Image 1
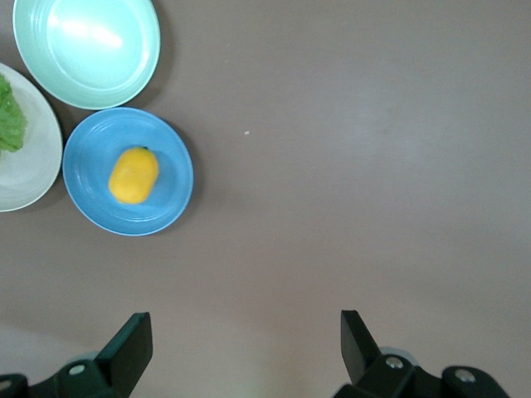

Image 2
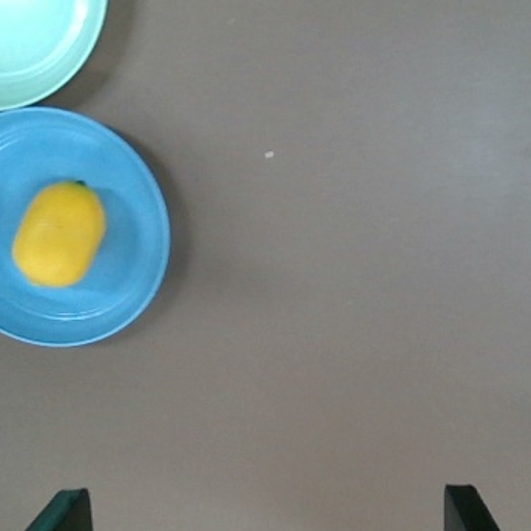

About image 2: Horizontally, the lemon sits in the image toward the left.
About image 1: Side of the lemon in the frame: left.
